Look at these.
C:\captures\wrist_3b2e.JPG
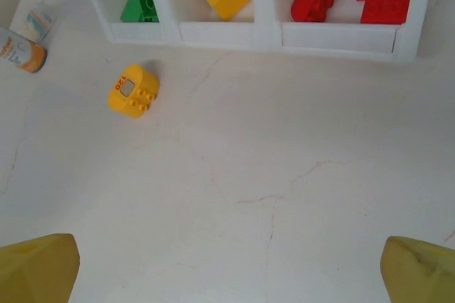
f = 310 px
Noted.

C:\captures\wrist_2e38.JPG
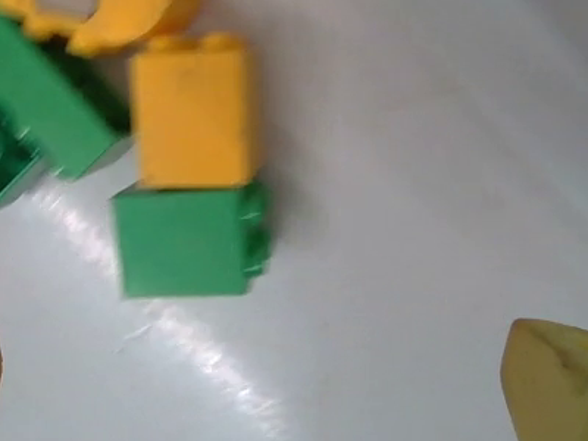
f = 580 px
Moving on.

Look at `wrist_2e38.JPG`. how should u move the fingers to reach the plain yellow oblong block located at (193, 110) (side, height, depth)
16 mm to the left, 6 mm up and 80 mm forward.
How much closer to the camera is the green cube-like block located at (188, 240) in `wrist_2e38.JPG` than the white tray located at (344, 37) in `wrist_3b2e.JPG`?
71 mm.
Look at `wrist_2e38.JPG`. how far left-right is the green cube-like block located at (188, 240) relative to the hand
18 mm to the left.
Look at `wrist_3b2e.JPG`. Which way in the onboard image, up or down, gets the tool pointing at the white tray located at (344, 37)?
Up.
